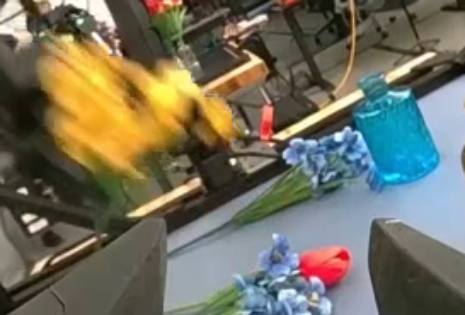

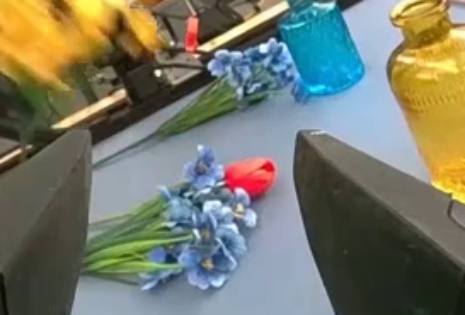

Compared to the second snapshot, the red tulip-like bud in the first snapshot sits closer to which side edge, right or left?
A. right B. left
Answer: A
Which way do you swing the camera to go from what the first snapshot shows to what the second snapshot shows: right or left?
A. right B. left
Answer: A
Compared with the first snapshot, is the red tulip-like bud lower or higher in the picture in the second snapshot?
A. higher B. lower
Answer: A
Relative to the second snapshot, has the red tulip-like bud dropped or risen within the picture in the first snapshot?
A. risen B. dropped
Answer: B
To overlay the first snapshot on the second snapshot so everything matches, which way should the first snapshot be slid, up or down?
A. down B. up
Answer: B
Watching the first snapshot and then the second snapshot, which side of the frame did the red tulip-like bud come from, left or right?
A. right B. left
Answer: A
